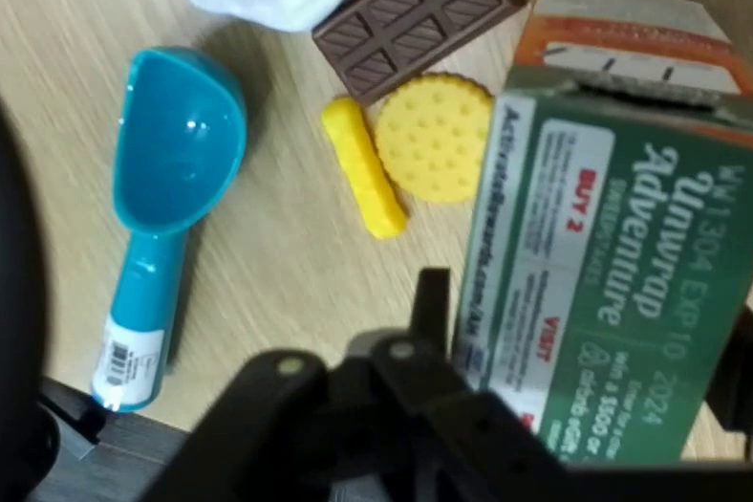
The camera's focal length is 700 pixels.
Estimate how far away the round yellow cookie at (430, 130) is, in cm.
25.8
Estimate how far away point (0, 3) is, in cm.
26.1
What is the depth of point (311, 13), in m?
0.232
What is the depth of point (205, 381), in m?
0.332
